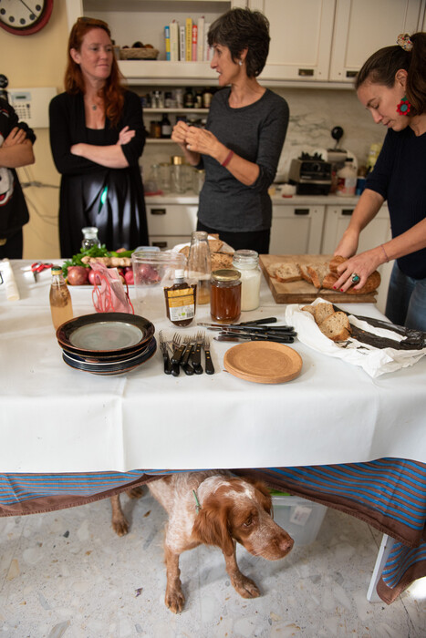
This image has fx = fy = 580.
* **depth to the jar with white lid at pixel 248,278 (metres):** 1.7
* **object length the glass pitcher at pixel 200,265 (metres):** 0.2
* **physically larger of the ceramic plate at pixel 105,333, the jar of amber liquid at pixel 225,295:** ceramic plate
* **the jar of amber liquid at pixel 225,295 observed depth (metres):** 1.6
